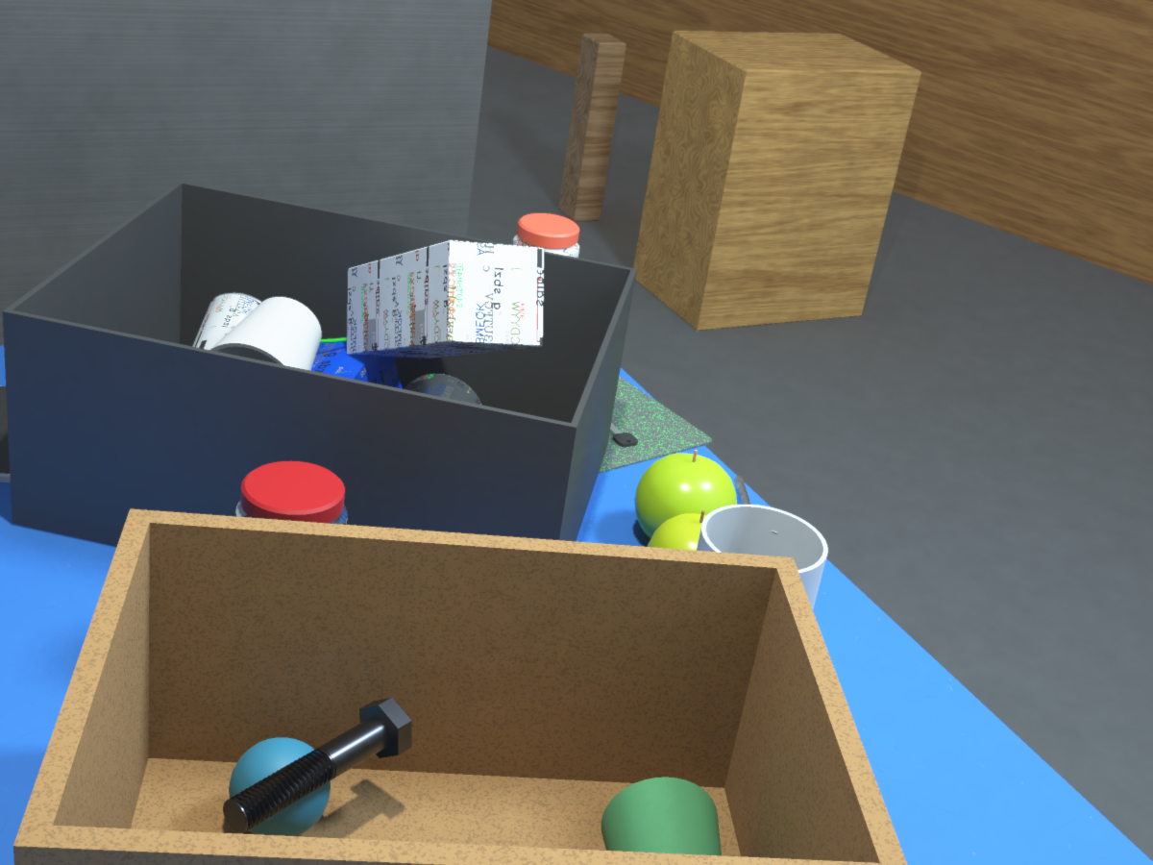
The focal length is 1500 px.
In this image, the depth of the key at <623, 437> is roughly 1341 mm.
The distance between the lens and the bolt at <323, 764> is 825 mm.
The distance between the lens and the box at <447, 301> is 1043 mm.
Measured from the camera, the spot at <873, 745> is 1012 mm away.
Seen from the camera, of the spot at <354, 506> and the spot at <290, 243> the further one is the spot at <290, 243>.
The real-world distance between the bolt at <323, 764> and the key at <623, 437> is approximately 576 mm.
